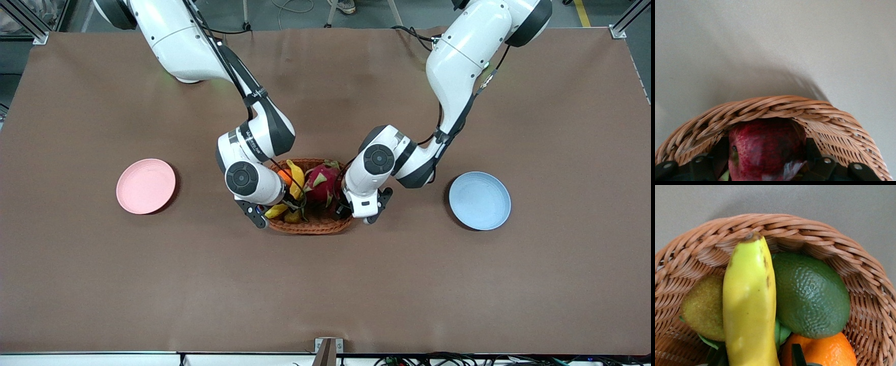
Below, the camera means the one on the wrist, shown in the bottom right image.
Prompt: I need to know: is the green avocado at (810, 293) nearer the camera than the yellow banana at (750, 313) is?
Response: no

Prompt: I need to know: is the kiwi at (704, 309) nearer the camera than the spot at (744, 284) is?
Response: no

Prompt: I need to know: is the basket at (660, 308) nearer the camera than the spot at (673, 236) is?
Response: yes

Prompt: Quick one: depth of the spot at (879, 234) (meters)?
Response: Its depth is about 0.202 m.

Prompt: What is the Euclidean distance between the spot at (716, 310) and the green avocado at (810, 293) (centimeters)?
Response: About 7.6 cm, straight-line.

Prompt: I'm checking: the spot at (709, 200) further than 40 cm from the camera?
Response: no

